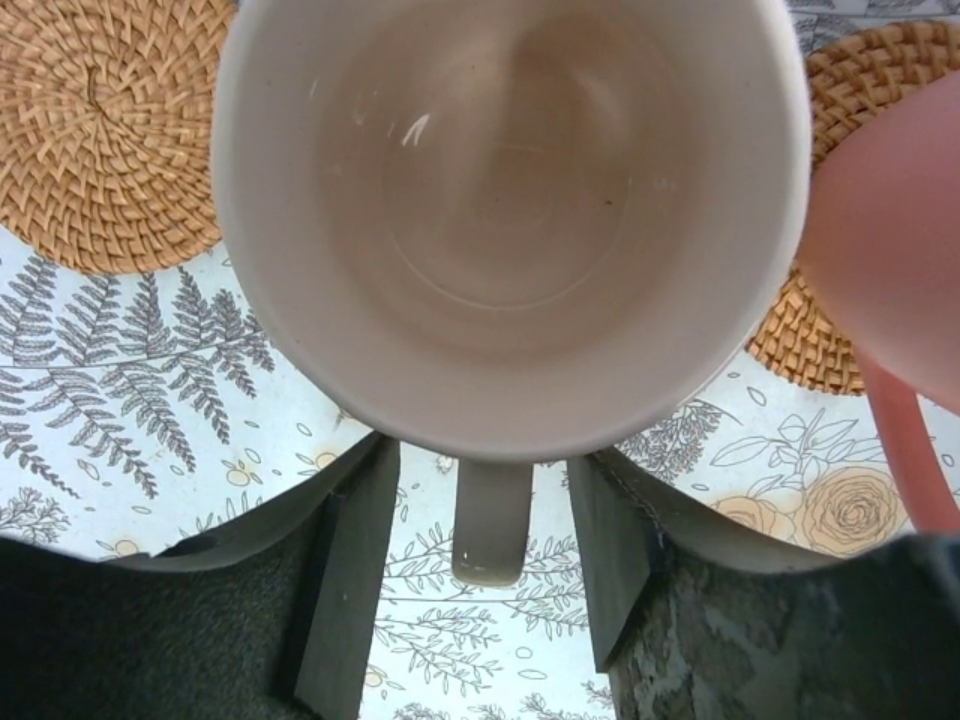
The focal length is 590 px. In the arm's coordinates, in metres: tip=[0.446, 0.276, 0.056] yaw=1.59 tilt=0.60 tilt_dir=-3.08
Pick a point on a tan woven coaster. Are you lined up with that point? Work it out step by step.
Tan woven coaster: at (105, 78)
Spot straight below the gripper: (482, 440)
Gap right in the image ≈ -0.108 m
Gap up in the image ≈ 0.094 m
Image right, in the arm's axes = (cos(yaw), sin(yaw)) = (cos(1.59), sin(1.59)) = (-0.019, 1.000)
Image up, in the arm's axes = (-sin(yaw), cos(yaw)) = (-1.000, -0.019)
Move = gap right * image right + gap up * image up = -0.108 * (-0.019, 1.000) + 0.094 * (-1.000, -0.019) = (-0.092, -0.110) m
Target = tip + move = (0.446, 0.276) + (-0.092, -0.110) = (0.354, 0.166) m
Length of the move = sqrt((-0.092)^2 + (-0.110)^2) = 0.143 m
Lined up (within 0.02 m)? 0.143 >= 0.02, so no
